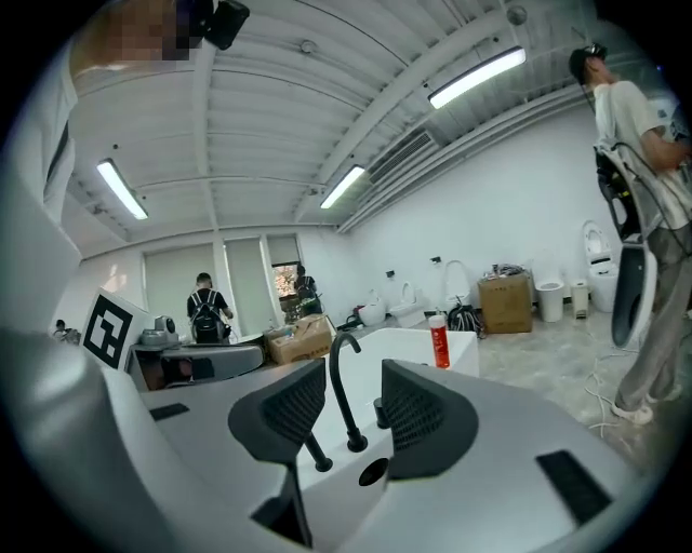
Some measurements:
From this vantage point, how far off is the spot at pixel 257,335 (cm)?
356.2
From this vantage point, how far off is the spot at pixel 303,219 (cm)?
495.4
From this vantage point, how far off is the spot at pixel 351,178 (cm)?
304.8
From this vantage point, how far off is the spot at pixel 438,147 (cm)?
242.7
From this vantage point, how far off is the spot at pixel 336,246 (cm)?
581.2
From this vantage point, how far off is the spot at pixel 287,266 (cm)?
494.3
